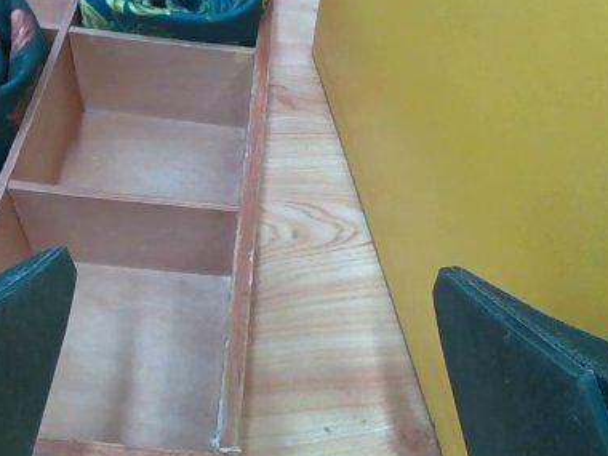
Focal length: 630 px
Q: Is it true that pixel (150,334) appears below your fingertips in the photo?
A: yes
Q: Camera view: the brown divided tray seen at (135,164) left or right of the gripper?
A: left
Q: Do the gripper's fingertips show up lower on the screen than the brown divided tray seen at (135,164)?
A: yes
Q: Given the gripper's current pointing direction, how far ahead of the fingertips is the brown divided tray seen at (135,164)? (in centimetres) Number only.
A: 11.1
